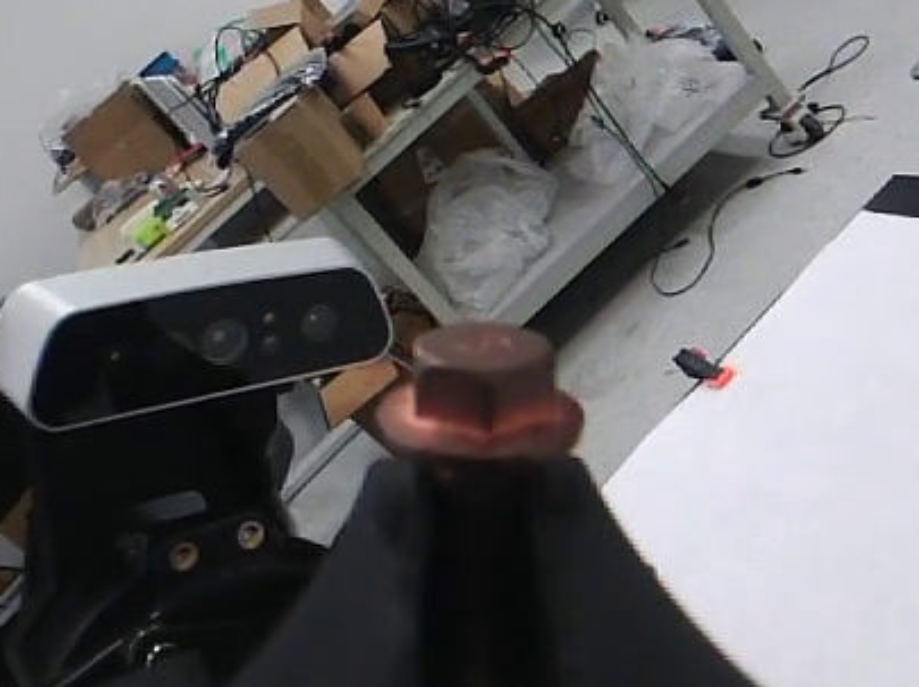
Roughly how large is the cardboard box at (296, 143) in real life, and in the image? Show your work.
True size ≈ 22.2 cm
Edges: (271, 114), (337, 191)
Size in pixels = sqrt((337 - 271)^2 + (191 - 114)^2) = 101 px
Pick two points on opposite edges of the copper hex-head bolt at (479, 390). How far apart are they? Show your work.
True size ≈ 1.4 cm
Edges: (479, 325), (479, 459)
Size in pixels = 459 - 325 = 134 px
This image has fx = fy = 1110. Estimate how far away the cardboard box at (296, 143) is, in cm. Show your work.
Distance from the camera = focal length * true size / size in pixels = 1110 * 22.2 / 101 = 244.0 cm
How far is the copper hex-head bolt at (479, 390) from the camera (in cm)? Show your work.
Distance from the camera = focal length * true size / size in pixels = 1110 * 1.4 / 134 = 11.6 cm
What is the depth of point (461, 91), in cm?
261.1
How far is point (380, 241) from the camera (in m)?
2.648
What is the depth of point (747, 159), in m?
2.956
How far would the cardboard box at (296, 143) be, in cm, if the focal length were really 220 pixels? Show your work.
Distance from the camera = focal length * true size / size in pixels = 220 * 22.2 / 101 = 48.4 cm
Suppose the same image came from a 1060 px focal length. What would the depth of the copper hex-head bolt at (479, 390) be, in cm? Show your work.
Distance from the camera = focal length * true size / size in pixels = 1060 * 1.4 / 134 = 11.1 cm
